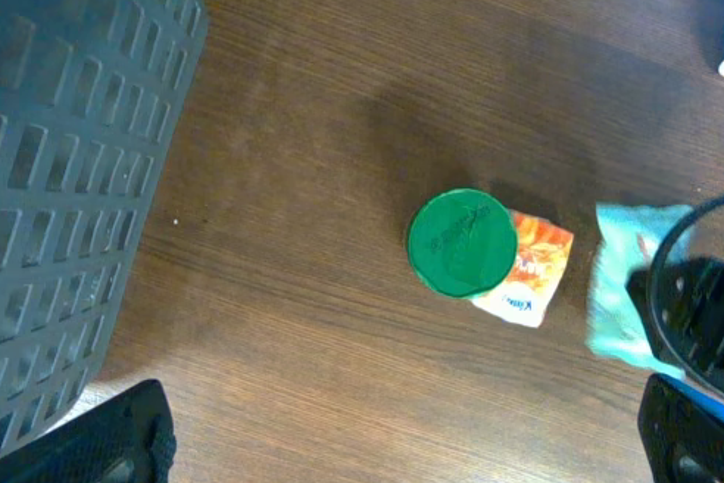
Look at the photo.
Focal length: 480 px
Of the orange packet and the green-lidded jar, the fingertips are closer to the green-lidded jar.
